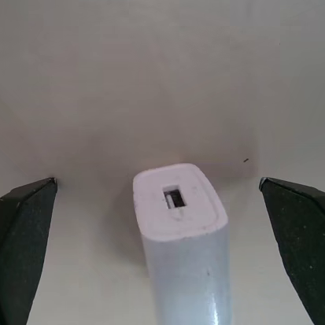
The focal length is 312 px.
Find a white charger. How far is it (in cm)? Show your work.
Location: (179, 228)
Edges: (148, 266), (228, 251)
Apparent span = sqrt((228 - 148)^2 + (266 - 251)^2) = 81 px
Actual span ≈ 2.2 cm
Distance = focal length * actual span / apparent span = 312 * 2.2 / 81 = 8.5 cm
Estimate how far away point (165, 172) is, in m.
0.096
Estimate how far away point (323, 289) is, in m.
0.071
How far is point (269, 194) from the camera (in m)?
0.093
